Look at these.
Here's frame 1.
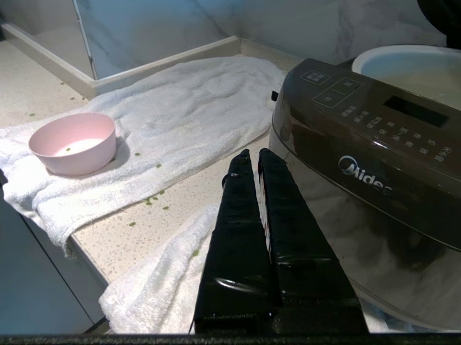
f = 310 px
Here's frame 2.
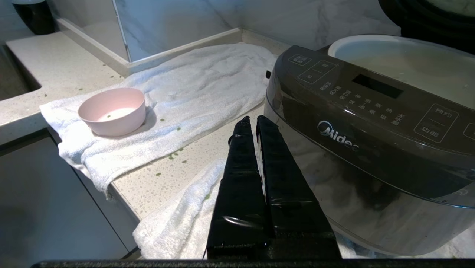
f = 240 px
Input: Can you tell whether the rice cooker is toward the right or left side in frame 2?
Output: Right.
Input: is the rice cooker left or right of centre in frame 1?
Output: Right.
